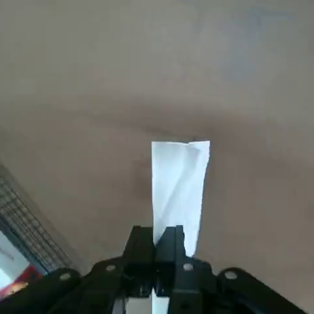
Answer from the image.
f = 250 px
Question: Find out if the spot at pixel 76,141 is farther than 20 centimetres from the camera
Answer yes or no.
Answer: Yes.

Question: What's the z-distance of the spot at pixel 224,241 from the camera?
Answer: About 36.4 centimetres.

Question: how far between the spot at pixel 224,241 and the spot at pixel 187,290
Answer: About 30.5 centimetres.

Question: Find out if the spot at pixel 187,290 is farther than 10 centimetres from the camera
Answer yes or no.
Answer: No.

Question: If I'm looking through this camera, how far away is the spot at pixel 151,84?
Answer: About 31.2 centimetres.

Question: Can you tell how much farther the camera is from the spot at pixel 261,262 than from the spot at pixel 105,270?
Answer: About 26.7 centimetres.

